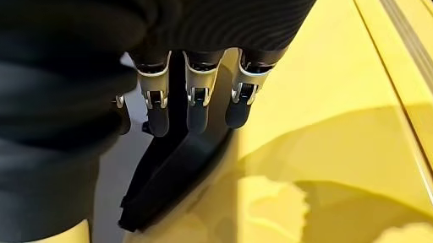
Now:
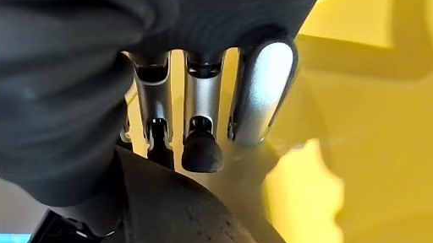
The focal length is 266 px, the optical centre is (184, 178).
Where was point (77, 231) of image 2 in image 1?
on the gripper
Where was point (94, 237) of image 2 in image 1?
on the gripper
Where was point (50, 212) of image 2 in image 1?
on the gripper
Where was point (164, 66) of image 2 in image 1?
on the gripper
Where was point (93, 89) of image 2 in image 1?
on the gripper
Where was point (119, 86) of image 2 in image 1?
on the gripper
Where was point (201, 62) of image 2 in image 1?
on the gripper
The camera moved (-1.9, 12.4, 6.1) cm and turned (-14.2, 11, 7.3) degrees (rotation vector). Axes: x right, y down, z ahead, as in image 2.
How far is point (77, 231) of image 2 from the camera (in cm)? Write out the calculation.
Same point in image 1: it moves with the camera, so can't triangulate
Depth by eye ≈ 9.1 cm
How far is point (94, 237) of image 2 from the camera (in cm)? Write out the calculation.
Same point in image 1: it moves with the camera, so can't triangulate
Depth by eye ≈ 9.2 cm
